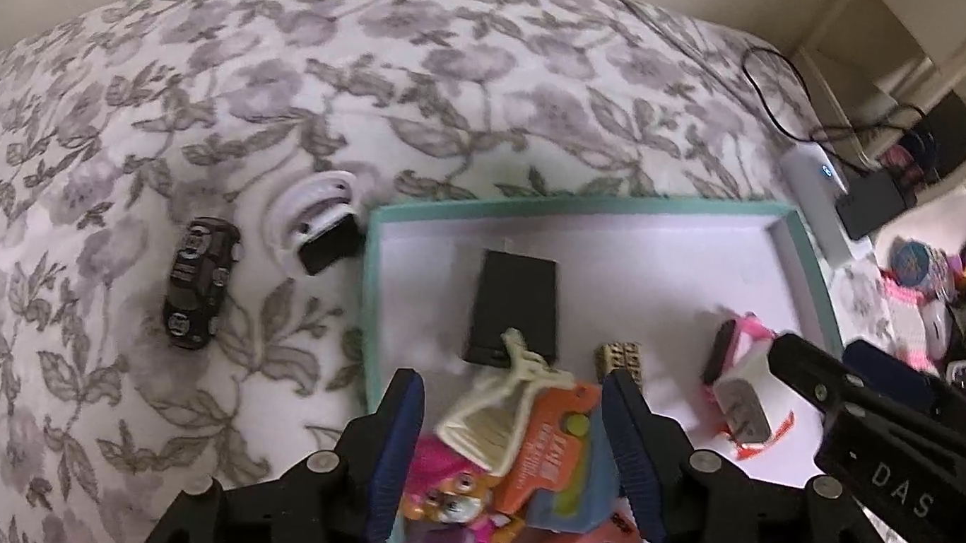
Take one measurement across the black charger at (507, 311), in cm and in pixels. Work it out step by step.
Real size: about 4.0 cm
Edges: (473, 305), (558, 320)
Size in pixels = sqrt((558 - 473)^2 + (320 - 305)^2) = 86 px
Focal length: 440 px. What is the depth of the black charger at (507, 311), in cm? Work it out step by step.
Depth = focal length * real size / size in pixels = 440 * 4.0 / 86 = 20.5 cm
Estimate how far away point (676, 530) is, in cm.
6.4
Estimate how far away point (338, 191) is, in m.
0.23
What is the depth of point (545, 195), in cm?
26.6
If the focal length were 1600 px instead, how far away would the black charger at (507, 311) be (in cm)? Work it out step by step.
Depth = focal length * real size / size in pixels = 1600 * 4.0 / 86 = 74.4 cm
